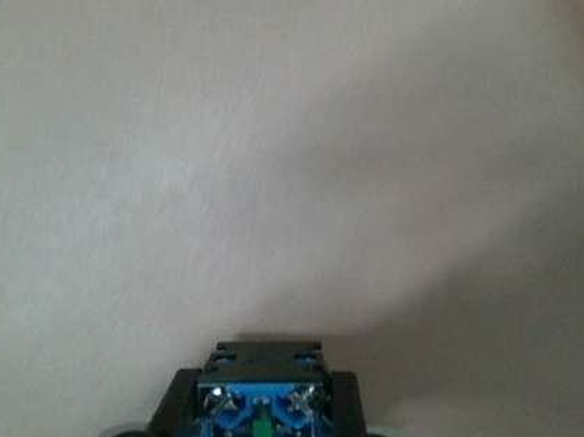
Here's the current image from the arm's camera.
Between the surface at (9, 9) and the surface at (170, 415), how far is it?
0.139 m
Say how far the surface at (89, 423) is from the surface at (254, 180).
0.101 m
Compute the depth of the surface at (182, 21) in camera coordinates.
0.169 m
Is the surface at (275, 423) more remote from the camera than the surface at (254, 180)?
No
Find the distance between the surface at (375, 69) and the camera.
0.163 m
